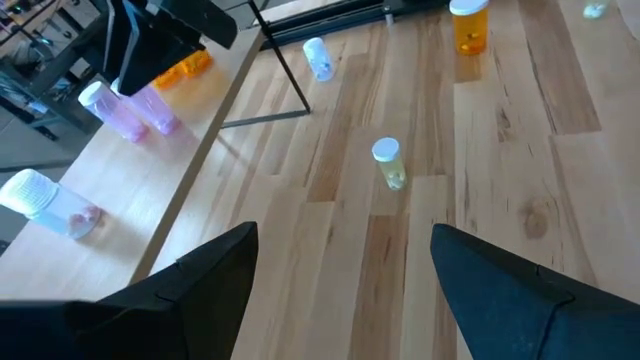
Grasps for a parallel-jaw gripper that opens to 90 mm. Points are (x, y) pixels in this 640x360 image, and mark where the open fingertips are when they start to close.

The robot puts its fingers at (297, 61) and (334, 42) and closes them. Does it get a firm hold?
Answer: No

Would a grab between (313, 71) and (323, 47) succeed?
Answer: Yes

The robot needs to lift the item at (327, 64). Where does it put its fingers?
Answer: [[300, 67], [337, 48]]

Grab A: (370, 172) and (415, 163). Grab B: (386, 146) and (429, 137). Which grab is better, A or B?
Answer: A

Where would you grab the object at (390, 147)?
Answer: [[370, 173], [414, 158]]

